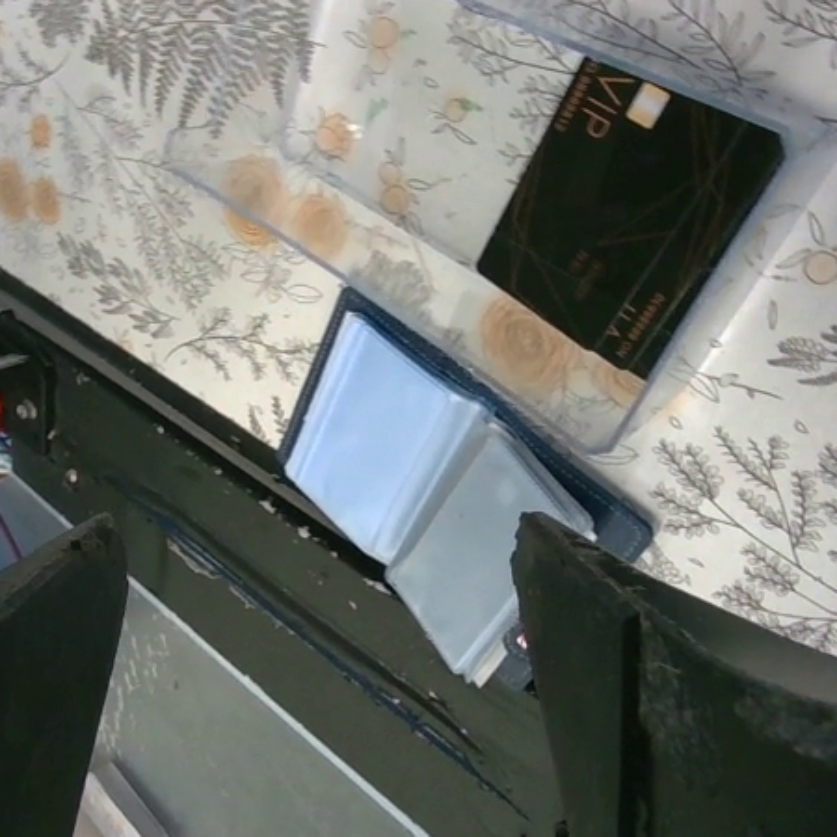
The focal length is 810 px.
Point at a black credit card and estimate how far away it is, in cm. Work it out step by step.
Pixel: (653, 168)
Endpoints: (554, 325), (690, 98)
Size in the image = sqrt((690 - 554)**2 + (325 - 98)**2) = 265 px
True size ~ 8.0 cm
Distance from the camera = focal length * true size / size in the image = 810 * 8.0 / 265 = 24.5 cm
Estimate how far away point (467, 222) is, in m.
0.300
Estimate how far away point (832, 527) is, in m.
0.248
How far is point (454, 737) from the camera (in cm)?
37.9
